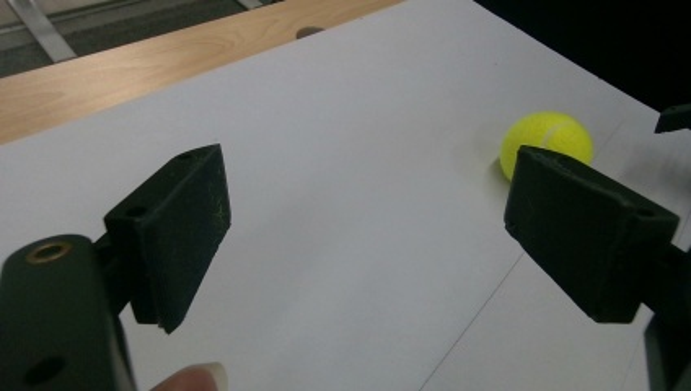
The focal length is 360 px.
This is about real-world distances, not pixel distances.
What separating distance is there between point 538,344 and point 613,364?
0.173ft

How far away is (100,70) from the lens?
0.329 meters

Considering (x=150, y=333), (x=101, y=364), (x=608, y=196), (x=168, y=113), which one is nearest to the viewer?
(x=101, y=364)

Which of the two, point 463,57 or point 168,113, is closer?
point 168,113

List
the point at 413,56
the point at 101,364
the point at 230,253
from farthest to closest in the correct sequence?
the point at 413,56, the point at 230,253, the point at 101,364

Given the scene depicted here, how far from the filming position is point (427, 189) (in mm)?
288

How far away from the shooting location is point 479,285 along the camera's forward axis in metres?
0.246

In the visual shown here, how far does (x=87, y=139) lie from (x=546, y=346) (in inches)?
13.85

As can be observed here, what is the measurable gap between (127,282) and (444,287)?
0.207 meters

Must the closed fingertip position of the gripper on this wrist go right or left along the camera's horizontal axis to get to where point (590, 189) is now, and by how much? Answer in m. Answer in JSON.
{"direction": "right", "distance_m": 0.047}

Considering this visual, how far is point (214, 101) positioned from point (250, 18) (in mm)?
181

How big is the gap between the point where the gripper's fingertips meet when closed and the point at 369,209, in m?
0.159

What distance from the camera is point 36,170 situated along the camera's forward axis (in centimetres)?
23.6

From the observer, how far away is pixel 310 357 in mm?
199

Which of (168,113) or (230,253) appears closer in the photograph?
(230,253)

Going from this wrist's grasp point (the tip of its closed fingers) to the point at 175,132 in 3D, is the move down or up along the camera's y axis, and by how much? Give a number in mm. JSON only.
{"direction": "up", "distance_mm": 44}

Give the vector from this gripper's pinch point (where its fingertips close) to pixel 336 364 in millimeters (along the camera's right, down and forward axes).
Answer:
(-10, 100, 91)

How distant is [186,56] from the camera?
0.365 metres

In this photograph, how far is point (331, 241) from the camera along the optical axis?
244 millimetres

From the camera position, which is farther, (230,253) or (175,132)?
(175,132)

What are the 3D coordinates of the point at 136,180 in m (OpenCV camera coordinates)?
(-0.146, -0.011, 0.245)

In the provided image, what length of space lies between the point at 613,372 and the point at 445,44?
36.5 cm

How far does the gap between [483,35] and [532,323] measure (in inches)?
14.87

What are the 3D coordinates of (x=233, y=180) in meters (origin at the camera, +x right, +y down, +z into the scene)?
(-0.082, -0.011, 0.260)

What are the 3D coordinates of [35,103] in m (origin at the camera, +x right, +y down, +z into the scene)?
(-0.261, -0.078, 0.295)

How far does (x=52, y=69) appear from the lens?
320 millimetres

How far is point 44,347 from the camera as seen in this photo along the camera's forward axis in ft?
0.157
